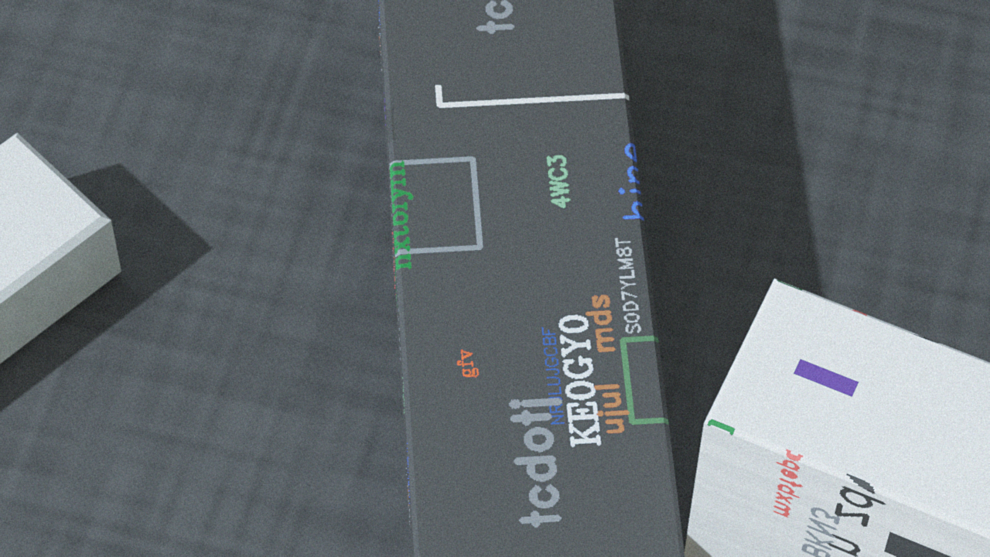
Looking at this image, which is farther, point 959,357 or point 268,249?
point 268,249

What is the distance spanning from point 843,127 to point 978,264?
0.124 feet

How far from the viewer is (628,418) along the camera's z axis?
43.2cm

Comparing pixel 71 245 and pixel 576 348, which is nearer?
pixel 576 348

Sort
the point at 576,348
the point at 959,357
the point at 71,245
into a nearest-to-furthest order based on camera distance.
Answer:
the point at 959,357, the point at 576,348, the point at 71,245

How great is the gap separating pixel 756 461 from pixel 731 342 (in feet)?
0.29

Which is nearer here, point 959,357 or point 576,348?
point 959,357

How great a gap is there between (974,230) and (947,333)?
23 millimetres

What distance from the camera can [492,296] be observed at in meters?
0.45

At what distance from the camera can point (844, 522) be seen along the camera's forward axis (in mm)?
399

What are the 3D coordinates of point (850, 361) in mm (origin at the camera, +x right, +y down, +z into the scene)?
(52, 12, 399)

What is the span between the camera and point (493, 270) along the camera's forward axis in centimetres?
44.7

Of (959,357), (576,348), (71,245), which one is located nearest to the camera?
(959,357)

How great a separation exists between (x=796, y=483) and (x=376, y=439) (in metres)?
0.10

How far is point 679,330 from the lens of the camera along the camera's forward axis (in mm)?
484

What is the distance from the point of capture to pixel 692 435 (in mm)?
473

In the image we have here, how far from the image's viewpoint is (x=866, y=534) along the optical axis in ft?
1.31

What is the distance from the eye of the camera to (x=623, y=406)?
0.43 meters

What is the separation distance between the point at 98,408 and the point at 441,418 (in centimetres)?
7.4

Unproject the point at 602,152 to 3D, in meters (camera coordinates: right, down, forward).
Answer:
(0.018, -0.021, 0.460)

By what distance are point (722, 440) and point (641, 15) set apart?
5.78 inches

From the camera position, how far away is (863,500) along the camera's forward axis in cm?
39.1

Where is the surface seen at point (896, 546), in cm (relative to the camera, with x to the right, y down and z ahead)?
(5.9, 3.9, 39.8)
